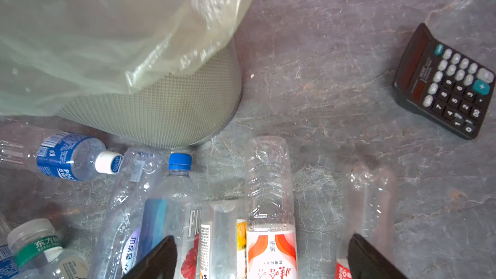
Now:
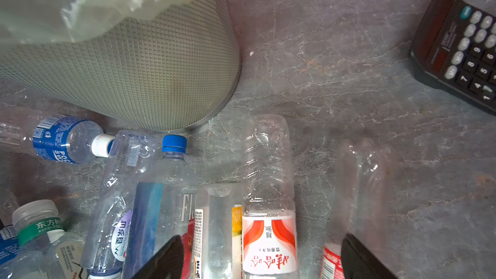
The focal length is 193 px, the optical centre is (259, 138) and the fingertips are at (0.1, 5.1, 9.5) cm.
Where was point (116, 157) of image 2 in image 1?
[122, 174]
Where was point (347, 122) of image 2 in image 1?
[340, 142]
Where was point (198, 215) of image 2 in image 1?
[204, 230]
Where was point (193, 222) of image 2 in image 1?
[199, 237]
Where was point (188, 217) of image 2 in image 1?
[194, 232]
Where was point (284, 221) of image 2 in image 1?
[286, 235]
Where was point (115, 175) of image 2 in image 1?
[126, 193]
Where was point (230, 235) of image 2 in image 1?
[235, 249]
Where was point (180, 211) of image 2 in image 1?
[184, 226]
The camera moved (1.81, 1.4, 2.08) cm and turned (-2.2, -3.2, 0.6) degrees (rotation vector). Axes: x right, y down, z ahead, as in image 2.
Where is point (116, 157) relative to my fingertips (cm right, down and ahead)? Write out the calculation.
Same point in image 1: (122, 174)
Lens distortion: small
With the camera's turn undone = (122, 174) rotated by (2.2, 3.2, -0.6) degrees = (139, 167)
Disparity in x = 139 - 116 = 23 px
Pixels from centre = 139 - 259 = -120 px
Depth = (focal length × move right - pixels from centre × move ahead) / disparity = (193 × 1.81 - (-120) × 2.08) / 23 = (349.33 - (-249.6)) / 23 = 598.93 / 23 = 26.0 cm
Right of the camera ≈ -19.4 cm
Down from the camera ≈ 2.4 cm
Offset = (right, down, depth) - fingertips = (-19.4, 2.4, 26.0) - (0.1, 5.1, 9.5) = (-19.5, -2.7, 16.5) cm
Would closing now pinch that exact spot? no
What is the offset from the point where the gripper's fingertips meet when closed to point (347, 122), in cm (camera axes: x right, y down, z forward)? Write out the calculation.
Same point in image 1: (340, 142)
Lens distortion: small, but non-square pixels can throw off triangulation
Depth ≈ 27.1 cm
Right of the camera ≈ 12.4 cm
Down from the camera ≈ -2.1 cm
Offset = (right, down, depth) - fingertips = (12.4, -2.1, 27.1) - (0.1, 5.1, 9.5) = (12.3, -7.2, 17.6) cm
Would closing now pinch that exact spot? no
